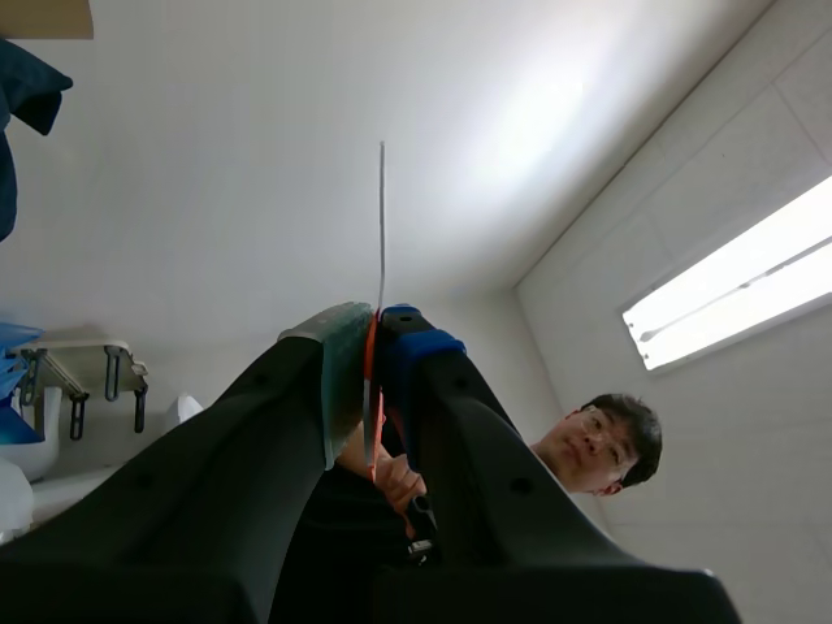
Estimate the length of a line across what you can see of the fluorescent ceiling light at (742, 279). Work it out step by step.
Physical size ≈ 25.2 cm
Opposite edges: (722, 248), (769, 320)
Size in the image = √((769 - 722)² + (320 - 248)²) = 86 px
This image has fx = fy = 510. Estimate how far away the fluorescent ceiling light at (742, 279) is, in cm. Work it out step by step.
Depth = focal length × physical size / size in the image = 510 × 25.2 / 86 = 149.4 cm
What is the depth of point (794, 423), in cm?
149.0
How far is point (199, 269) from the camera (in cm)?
176.5
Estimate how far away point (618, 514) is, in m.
2.497
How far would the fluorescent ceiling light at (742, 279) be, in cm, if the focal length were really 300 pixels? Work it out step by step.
Depth = focal length × physical size / size in the image = 300 × 25.2 / 86 = 87.9 cm
